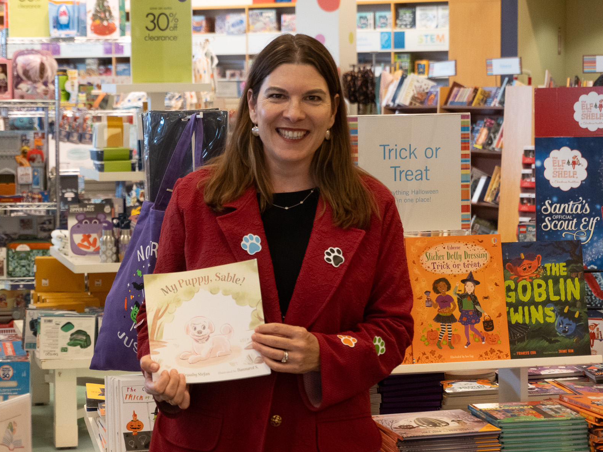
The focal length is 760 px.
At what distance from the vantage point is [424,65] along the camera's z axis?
10797 millimetres

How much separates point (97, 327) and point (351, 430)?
2926mm

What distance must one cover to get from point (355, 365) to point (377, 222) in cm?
31

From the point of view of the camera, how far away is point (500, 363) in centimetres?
236

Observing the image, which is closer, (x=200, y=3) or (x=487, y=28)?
(x=487, y=28)

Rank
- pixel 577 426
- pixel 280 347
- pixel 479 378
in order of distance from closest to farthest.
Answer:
1. pixel 280 347
2. pixel 577 426
3. pixel 479 378

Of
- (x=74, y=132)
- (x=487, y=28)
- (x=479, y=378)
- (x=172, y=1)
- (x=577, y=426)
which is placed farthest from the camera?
(x=487, y=28)

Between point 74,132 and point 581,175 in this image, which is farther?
point 74,132

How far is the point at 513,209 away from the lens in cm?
594

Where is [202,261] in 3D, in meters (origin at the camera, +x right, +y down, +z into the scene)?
(-0.21, 0.07, 1.60)

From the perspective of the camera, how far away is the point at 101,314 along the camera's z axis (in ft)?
14.2

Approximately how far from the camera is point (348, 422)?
5.17ft

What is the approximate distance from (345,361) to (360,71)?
19.9ft

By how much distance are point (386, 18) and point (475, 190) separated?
502 cm

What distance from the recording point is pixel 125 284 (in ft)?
7.62

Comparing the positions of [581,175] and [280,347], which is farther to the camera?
[581,175]

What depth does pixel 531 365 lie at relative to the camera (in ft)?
7.79

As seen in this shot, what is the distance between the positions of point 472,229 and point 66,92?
3616 millimetres

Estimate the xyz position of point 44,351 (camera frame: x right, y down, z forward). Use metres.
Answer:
(-1.35, 0.66, 3.98)

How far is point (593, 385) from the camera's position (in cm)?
282

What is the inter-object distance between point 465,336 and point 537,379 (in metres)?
0.71

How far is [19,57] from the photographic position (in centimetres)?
574

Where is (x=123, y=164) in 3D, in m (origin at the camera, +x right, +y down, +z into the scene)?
(-0.99, -0.34, 4.21)
